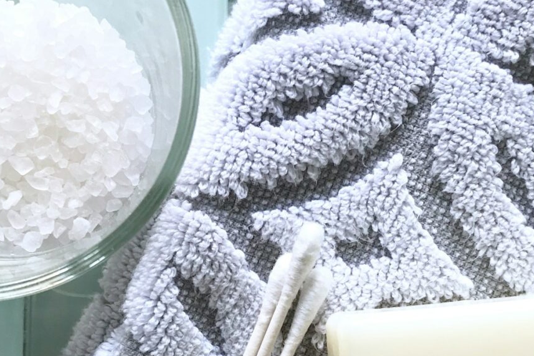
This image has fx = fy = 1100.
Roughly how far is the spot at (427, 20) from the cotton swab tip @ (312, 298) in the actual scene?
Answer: ~6.0 centimeters
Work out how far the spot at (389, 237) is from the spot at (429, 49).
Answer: ~3.8 centimeters
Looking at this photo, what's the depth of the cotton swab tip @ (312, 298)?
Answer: ~21.2 centimeters
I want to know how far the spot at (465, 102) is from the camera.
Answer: ~21.6 centimeters
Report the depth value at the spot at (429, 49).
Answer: ~21.8 centimeters
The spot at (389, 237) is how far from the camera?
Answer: ~21.7 centimeters
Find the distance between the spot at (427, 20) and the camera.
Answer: ~21.9 centimeters
